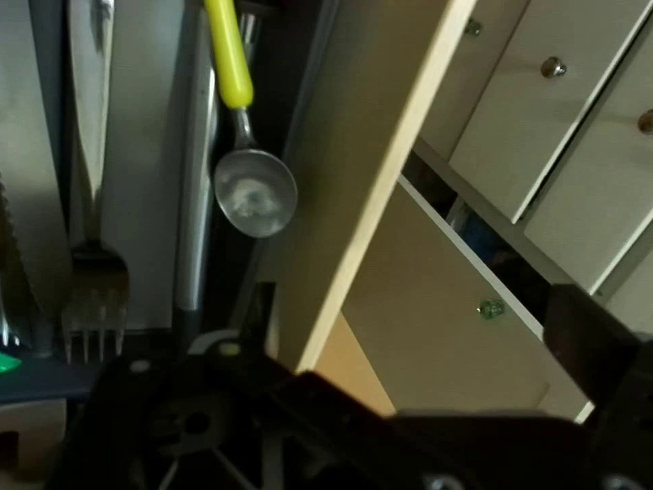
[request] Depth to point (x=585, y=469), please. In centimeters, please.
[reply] approximately 7 cm
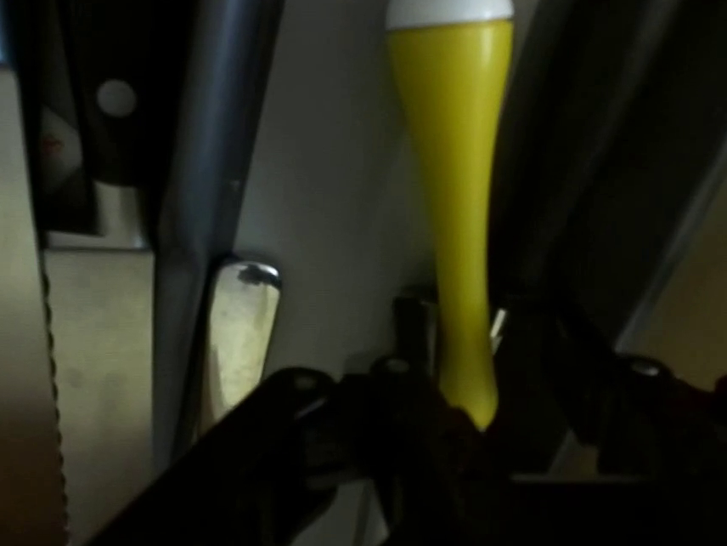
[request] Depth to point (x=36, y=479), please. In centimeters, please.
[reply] approximately 17 cm
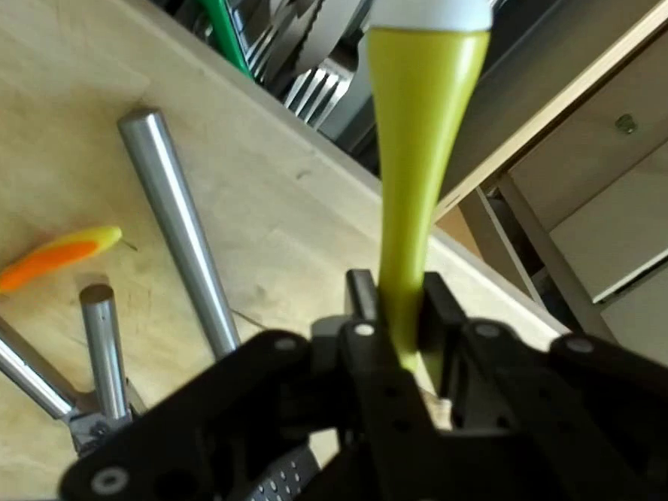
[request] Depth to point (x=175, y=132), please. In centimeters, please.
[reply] approximately 27 cm
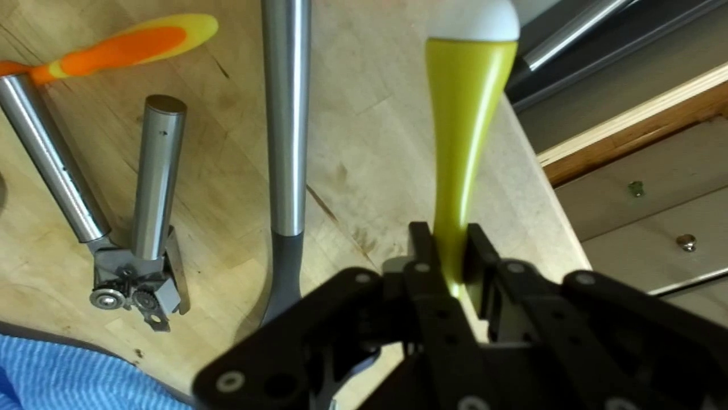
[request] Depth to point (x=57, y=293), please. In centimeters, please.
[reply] approximately 32 cm
